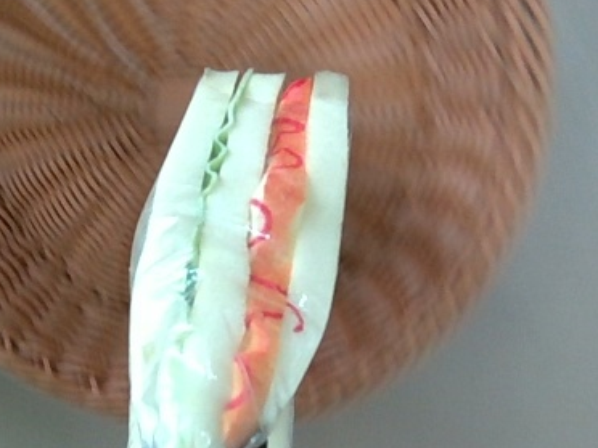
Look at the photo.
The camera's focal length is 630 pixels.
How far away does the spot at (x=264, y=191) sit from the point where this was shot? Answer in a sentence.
Along the camera's viewing axis, the spot at (x=264, y=191) is 155 mm out.
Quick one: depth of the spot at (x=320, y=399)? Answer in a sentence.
The spot at (x=320, y=399) lies at roughly 273 mm from the camera.
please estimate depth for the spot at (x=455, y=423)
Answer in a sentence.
The camera sees the spot at (x=455, y=423) at a depth of 333 mm.
